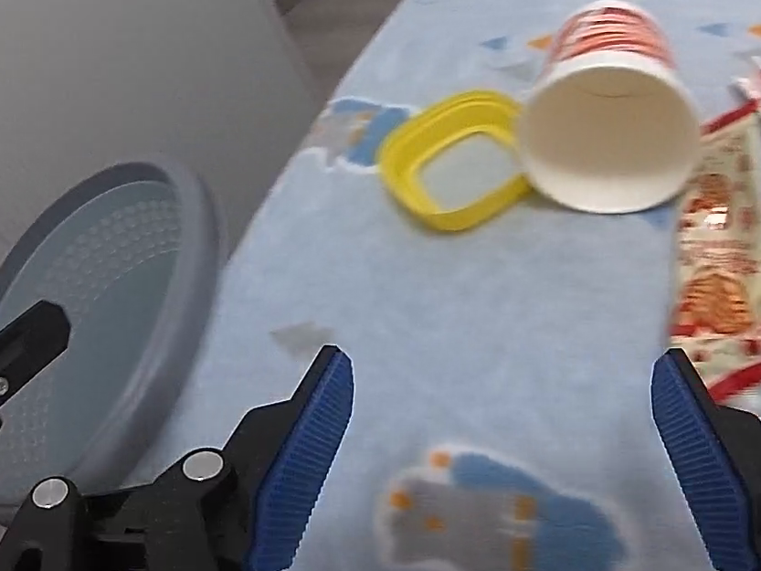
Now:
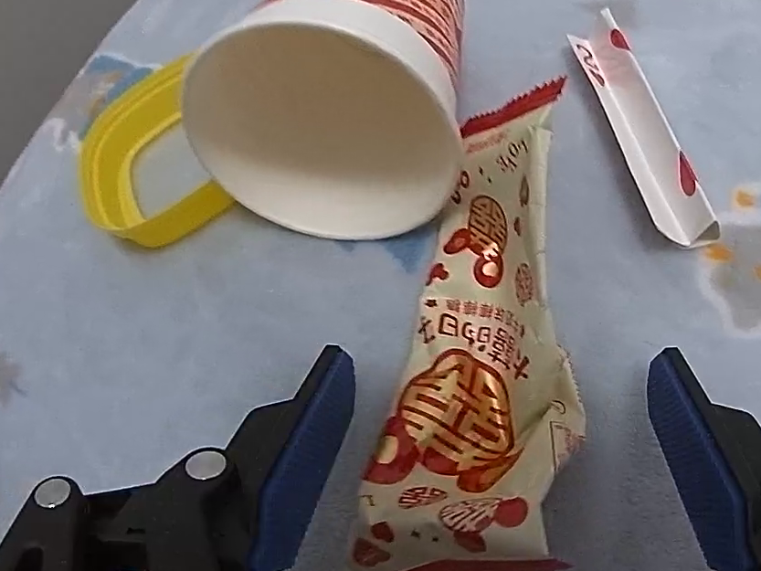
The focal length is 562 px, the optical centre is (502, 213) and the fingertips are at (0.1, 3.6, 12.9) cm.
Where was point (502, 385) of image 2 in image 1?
[740, 286]
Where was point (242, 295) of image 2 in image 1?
[543, 255]
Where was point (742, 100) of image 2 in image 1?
out of view
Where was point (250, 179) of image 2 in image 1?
[553, 178]
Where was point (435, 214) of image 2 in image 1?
[680, 190]
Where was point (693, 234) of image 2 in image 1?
out of view
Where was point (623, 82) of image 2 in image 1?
out of view
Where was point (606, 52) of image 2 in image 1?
[760, 85]
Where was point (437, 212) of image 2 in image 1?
[681, 189]
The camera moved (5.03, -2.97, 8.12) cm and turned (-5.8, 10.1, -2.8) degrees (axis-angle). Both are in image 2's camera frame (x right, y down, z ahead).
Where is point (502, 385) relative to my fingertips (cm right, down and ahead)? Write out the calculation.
In image 1: (740, 286)
Lens distortion: noticeable, but triangulation still works here
With the camera's turn undone = (740, 286) rotated by (5.8, -10.1, 2.8) degrees = (627, 235)
Shift in y = 235 − 385 = -150 px
Pixels from centre = 235 − 213 = 22 px
Depth = (focal length × move down − pixels from centre × move ahead) ÷ shift = (562 × (-2.97) − 22 × 8.12) ÷ (-150) = (-1669.14 − 178.64) ÷ (-150) = -1847.78 ÷ (-150) = 12.3 cm
Right of the camera = (x − centre x) × depth ÷ focal length = (502 − 502) × 12.3 ÷ 562 = 0.0 cm
Down from the camera = (y − centre y) × depth ÷ focal length = (385 − 213) × 12.3 ÷ 562 = 3.8 cm
Offset = (right, down, depth) − fingertips = (0.0, 3.8, 12.3) − (0.1, 3.6, 12.9) = (-0.1, 0.2, -0.6) cm
Would the fingertips close on that exact spot? yes
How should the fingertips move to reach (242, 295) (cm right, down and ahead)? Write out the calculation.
In image 1: (543, 255)
Lens distortion: too large to triangulate
Depth by eye ≈ 14.6 cm
Right of the camera ≈ -7.4 cm
Down from the camera ≈ 2.3 cm
Offset = (right, down, depth) − fingertips = (-7.4, 2.3, 14.6) − (0.1, 3.6, 12.9) = (-7.5, -1.3, 1.7) cm
Would the fingertips close on that exact spot? no
